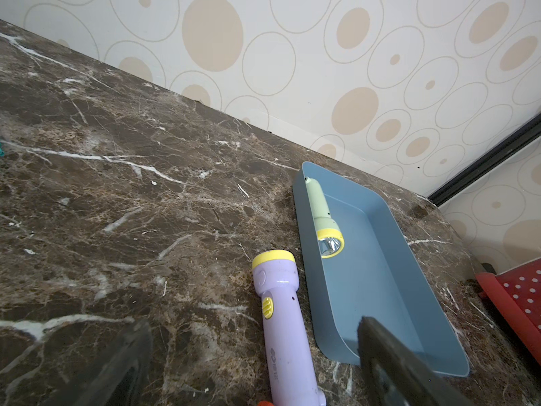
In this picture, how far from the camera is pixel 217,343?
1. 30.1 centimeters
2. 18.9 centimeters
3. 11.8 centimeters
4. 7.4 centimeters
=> 2.
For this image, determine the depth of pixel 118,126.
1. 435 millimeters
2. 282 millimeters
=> 2.
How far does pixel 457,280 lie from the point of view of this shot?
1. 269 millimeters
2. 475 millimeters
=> 2.
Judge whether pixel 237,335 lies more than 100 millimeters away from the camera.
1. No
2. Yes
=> 2.
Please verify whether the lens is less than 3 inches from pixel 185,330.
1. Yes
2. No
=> 2.
